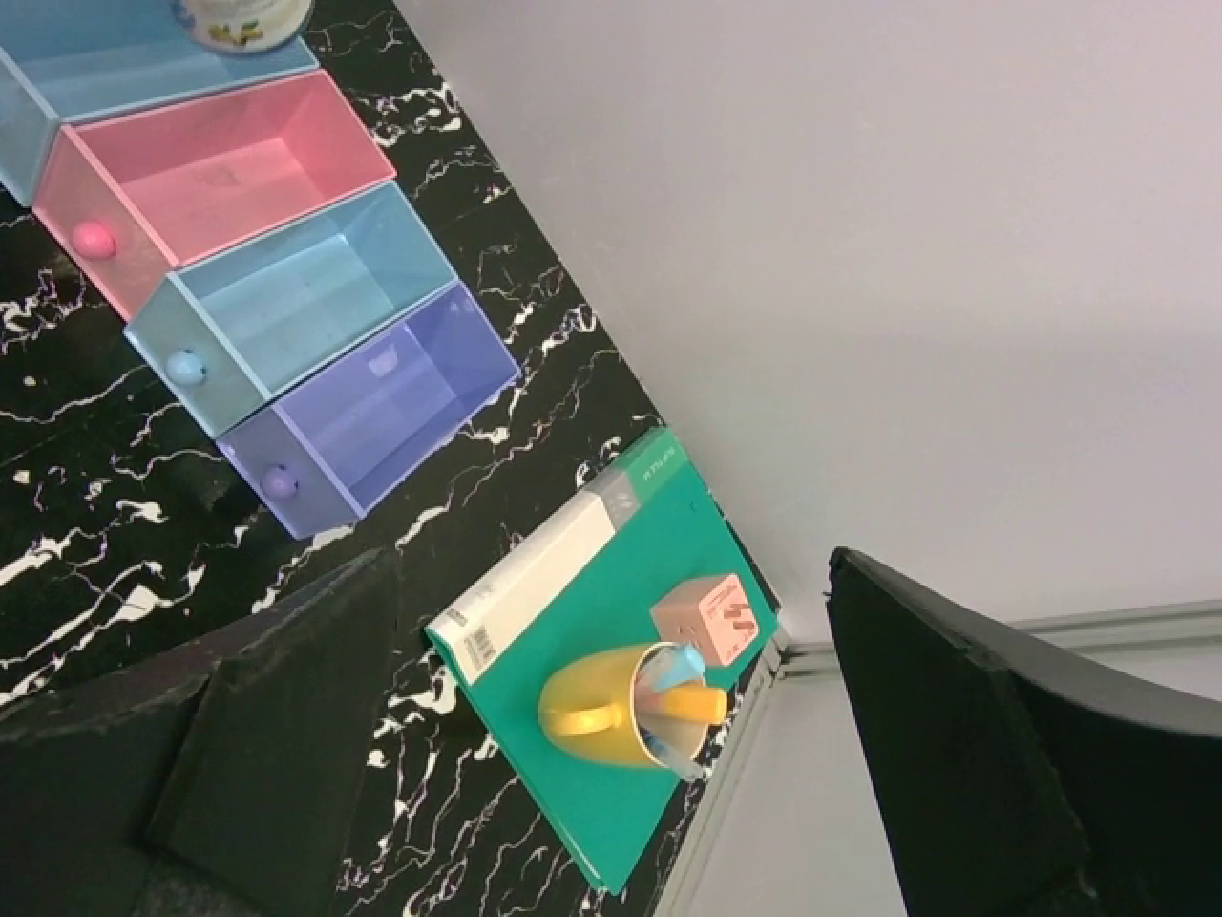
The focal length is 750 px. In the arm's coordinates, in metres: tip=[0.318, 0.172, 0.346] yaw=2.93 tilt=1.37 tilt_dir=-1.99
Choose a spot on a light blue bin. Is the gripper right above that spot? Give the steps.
Light blue bin: pixel (243, 323)
Spot straight below the gripper: (129, 697)
Error right in the image ~ 0.010 m
Error up in the image ~ 0.217 m
Image right, in the arm's axes = (cos(yaw), sin(yaw)) = (cos(2.93), sin(2.93)) = (-0.978, 0.210)
Image up, in the arm's axes = (-sin(yaw), cos(yaw)) = (-0.210, -0.978)
Move = error right * image right + error up * image up = 0.010 * (-0.978, 0.210) + 0.217 * (-0.210, -0.978) = (-0.055, -0.210) m
Target = tip + move = (0.318, 0.172) + (-0.055, -0.210) = (0.263, -0.038) m
Length of the move = sqrt((-0.055)**2 + (-0.210)**2) = 0.217 m
Lined up (within 0.02 m)? 0.217 >= 0.02, so no
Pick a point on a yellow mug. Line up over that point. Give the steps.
Yellow mug: pixel (587, 705)
Spot straight below the gripper: (129, 697)
Error right in the image ~ 0.246 m
Error up in the image ~ 0.010 m
Image right, in the arm's axes = (cos(yaw), sin(yaw)) = (cos(2.93), sin(2.93)) = (-0.978, 0.210)
Image up, in the arm's axes = (-sin(yaw), cos(yaw)) = (-0.210, -0.978)
Move = error right * image right + error up * image up = 0.246 * (-0.978, 0.210) + 0.010 * (-0.210, -0.978) = (-0.243, 0.042) m
Target = tip + move = (0.318, 0.172) + (-0.243, 0.042) = (0.075, 0.214) m
Length of the move = sqrt((-0.243)**2 + 0.042**2) = 0.247 m
Already lined up (within 0.02 m)? 0.247 >= 0.02, so no
